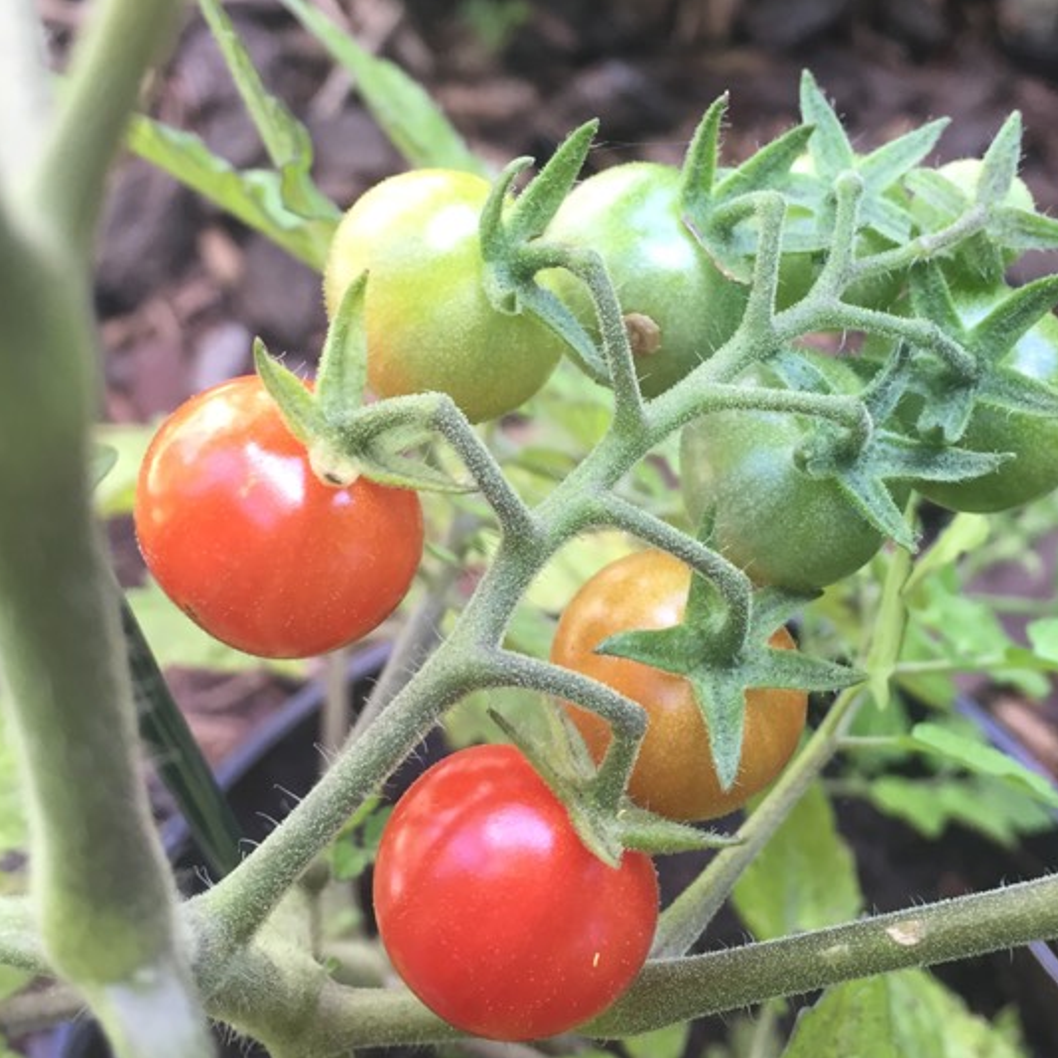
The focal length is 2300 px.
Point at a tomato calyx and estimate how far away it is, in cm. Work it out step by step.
Position in the image: (729, 661)
Edges: (598, 644), (860, 681)
Size in pixels = sqrt((860 - 598)^2 + (681 - 644)^2) = 265 px
True size ≈ 2.3 cm
Distance = focal length * true size / size in pixels = 2300 * 2.3 / 265 = 20.0 cm
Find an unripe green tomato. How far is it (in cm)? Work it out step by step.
Position in the image: (435, 296)
Edges: (372, 187), (503, 413)
Size in pixels = sqrt((503 - 372)^2 + (413 - 187)^2) = 261 px
True size ≈ 2.4 cm
Distance = focal length * true size / size in pixels = 2300 * 2.4 / 261 = 21.1 cm
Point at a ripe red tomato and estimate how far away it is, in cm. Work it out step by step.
Position in the image: (268, 530)
Edges: (151, 443), (384, 616)
Size in pixels = sqrt((384 - 151)^2 + (616 - 443)^2) = 290 px
True size ≈ 2.6 cm
Distance = focal length * true size / size in pixels = 2300 * 2.6 / 290 = 20.6 cm
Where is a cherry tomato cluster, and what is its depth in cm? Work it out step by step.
Position in the image: (360, 552)
Edges: (376, 910), (955, 163)
Size in pixels = sqrt((955 - 376)^2 + (910 - 163)^2) = 945 px
True size ≈ 8.6 cm
Distance = focal length * true size / size in pixels = 2300 * 8.6 / 945 = 20.9 cm
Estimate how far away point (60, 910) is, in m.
0.164
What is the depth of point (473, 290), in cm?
21.0
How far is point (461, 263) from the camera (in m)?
0.211
